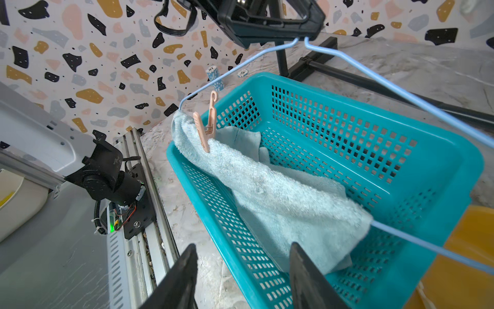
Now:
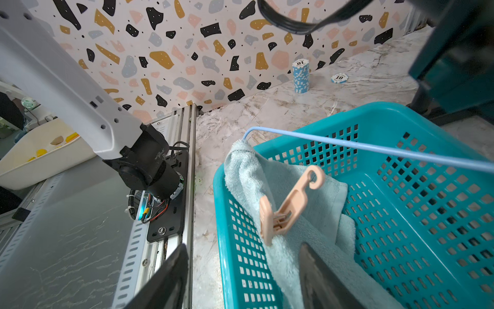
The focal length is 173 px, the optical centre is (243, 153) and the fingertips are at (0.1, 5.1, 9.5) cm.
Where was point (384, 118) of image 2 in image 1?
[261, 82]
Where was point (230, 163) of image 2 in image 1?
[175, 126]
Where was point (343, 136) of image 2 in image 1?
[243, 101]
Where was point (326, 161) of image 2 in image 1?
[241, 120]
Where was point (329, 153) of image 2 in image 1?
[240, 115]
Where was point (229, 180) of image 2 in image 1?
[178, 140]
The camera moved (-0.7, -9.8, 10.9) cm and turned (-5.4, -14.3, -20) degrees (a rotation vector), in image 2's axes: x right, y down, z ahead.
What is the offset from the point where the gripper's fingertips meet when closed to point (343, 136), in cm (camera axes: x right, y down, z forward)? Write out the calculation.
Same point in image 1: (243, 101)
Lens distortion: small, but non-square pixels can throw off triangulation
Depth: about 24.9 cm
Right of the camera = (x - centre x) * depth / focal length = (343 - 243) * 24.9 / 173 = 14.4 cm
Down from the camera = (y - centre y) * depth / focal length = (136 - 153) * 24.9 / 173 = -2.4 cm
Offset = (right, down, depth) - fingertips = (14.4, -2.4, 24.9) - (0.1, 5.1, 9.5) = (14.3, -7.5, 15.4) cm
If I closed now, would that point be between the fingertips? no
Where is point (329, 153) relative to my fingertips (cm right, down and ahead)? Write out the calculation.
Same point in image 1: (240, 115)
Lens distortion: small, but non-square pixels can throw off triangulation
Depth: about 27.0 cm
Right of the camera = (x - centre x) * depth / focal length = (329 - 243) * 27.0 / 173 = 13.4 cm
Down from the camera = (y - centre y) * depth / focal length = (153 - 153) * 27.0 / 173 = 0.0 cm
Offset = (right, down, depth) - fingertips = (13.4, 0.0, 27.0) - (0.1, 5.1, 9.5) = (13.3, -5.1, 17.5) cm
If I closed now, would that point be between the fingertips? no
